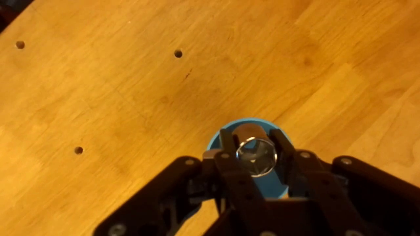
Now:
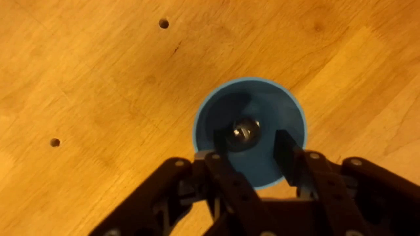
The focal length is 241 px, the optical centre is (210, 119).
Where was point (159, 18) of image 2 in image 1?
[174, 49]
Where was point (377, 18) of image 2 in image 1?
[357, 57]
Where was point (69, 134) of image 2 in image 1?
[91, 143]
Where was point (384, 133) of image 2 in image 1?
[363, 154]
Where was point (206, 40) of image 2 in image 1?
[213, 69]
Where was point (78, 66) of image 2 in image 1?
[104, 86]
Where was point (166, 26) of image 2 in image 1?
[179, 56]
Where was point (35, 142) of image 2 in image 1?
[61, 149]
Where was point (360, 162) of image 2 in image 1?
on the gripper
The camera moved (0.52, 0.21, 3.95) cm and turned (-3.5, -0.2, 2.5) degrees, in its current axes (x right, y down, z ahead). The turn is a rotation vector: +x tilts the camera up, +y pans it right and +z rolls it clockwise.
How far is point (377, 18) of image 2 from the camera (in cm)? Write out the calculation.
Same point in image 1: (357, 57)
Lens distortion: small
Corrected for the turn = (357, 57) rotated by (3.5, 0.2, -2.5) degrees = (358, 34)
Disparity in x = 358 - 377 = -19 px
Pixels from centre = 358 - 210 = 148 px
Depth = (focal length * move right - pixels from centre * move ahead) / disparity = (241 * 0.52 - 148 * 3.95) / (-19) = (125.32 - 584.6) / (-19) = -459.28 / (-19) = 24.2 cm
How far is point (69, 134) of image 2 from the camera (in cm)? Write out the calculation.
Same point in image 1: (91, 143)
Lens distortion: small
Corrected for the turn = (91, 143) rotated by (3.5, 0.2, -2.5) degrees = (93, 133)
Disparity in x = 93 - 69 = 24 px
Pixels from centre = 93 - 210 = -117 px
Depth = (focal length * move right - pixels from centre * move ahead) / disparity = (241 * 0.52 - (-117) * 3.95) / 24 = (125.32 - (-462.15)) / 24 = 587.47 / 24 = 24.5 cm
